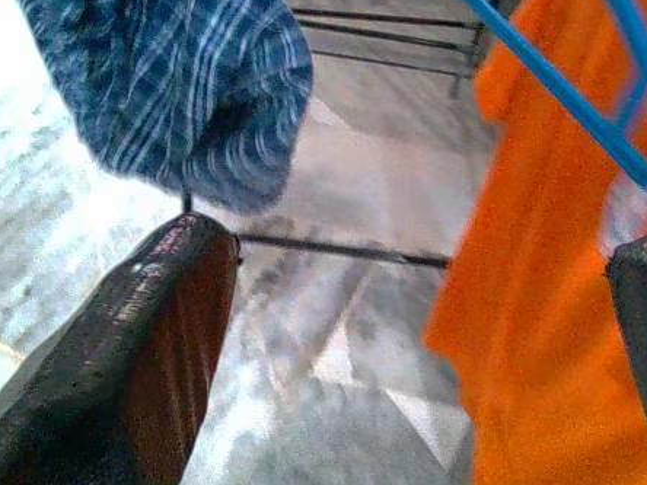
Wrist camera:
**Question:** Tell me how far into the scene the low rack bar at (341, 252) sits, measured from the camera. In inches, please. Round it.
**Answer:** Close to 41 in.

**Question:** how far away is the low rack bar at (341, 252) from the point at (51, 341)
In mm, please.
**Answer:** Just about 972 mm.

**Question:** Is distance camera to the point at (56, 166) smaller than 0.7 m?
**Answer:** No.

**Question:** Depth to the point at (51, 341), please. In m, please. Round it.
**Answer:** Its depth is about 0.07 m.

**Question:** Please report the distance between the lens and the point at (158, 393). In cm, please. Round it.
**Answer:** It's about 7 cm away.

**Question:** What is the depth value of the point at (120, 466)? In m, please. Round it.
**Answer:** That's 0.07 m.

